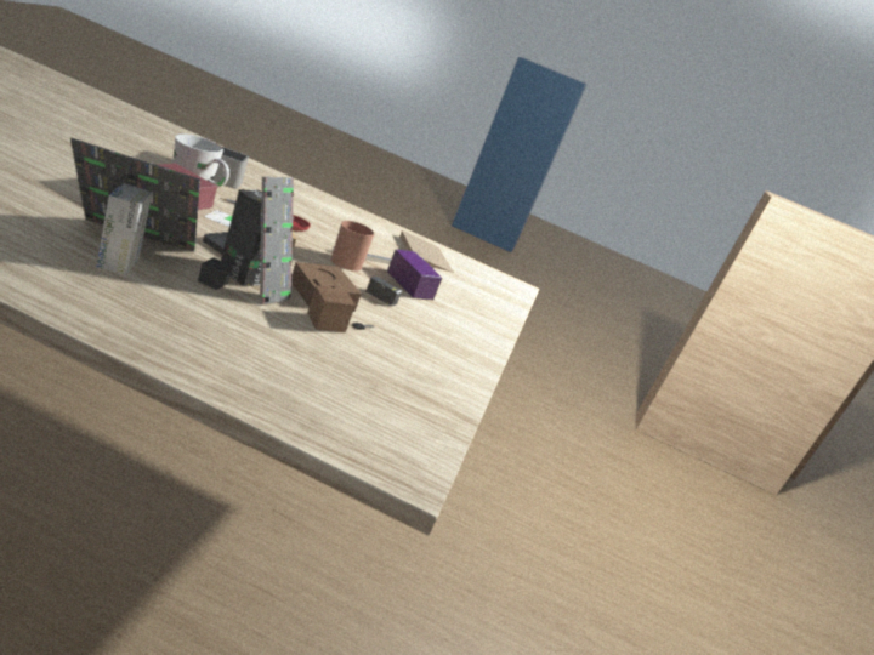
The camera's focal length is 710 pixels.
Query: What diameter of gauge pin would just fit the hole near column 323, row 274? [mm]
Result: 42
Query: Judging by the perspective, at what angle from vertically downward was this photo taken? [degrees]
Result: 66
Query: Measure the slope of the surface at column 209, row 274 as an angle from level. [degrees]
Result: 89
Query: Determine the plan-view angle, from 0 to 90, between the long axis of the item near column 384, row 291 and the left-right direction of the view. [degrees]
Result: 27
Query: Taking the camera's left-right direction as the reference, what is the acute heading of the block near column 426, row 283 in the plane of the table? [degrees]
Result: 57
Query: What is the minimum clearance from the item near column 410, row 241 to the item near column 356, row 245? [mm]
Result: 155
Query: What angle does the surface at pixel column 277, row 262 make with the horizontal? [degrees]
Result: 70
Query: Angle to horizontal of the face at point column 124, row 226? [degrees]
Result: 90
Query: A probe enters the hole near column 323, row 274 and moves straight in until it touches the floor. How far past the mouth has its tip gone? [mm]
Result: 3
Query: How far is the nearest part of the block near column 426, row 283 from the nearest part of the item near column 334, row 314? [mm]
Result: 220
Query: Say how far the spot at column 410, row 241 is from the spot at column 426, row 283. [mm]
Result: 268
